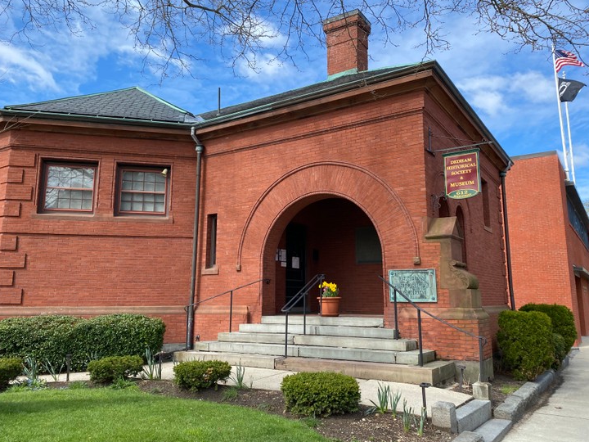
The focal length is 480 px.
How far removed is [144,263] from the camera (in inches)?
475

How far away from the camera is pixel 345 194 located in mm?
10239

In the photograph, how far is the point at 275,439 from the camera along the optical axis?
475 centimetres

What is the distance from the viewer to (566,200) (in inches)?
883

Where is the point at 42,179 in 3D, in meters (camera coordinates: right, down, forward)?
(-6.34, -1.04, 12.06)

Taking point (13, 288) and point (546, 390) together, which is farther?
point (13, 288)

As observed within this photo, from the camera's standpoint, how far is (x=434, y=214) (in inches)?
372

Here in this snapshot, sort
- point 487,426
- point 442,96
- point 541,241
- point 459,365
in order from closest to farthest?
point 487,426, point 459,365, point 442,96, point 541,241

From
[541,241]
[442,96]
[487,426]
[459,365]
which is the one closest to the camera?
[487,426]

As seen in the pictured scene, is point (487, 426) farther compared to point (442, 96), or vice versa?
point (442, 96)

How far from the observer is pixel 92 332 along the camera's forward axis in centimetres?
999

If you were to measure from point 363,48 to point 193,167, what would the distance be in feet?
22.5

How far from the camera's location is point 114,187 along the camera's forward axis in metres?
12.3

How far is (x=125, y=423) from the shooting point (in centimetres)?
518

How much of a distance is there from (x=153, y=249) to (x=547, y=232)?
16670 mm

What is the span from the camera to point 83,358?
987 cm

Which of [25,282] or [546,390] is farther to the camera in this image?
[25,282]

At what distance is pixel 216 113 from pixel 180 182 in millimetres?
3684

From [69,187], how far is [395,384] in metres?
9.35

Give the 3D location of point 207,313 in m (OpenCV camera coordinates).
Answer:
(-2.12, 2.24, 11.70)

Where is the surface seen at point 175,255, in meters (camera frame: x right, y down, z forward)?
(-3.05, 0.89, 12.30)

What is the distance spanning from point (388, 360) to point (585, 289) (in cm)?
2345

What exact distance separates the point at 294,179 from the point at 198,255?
3.35 m
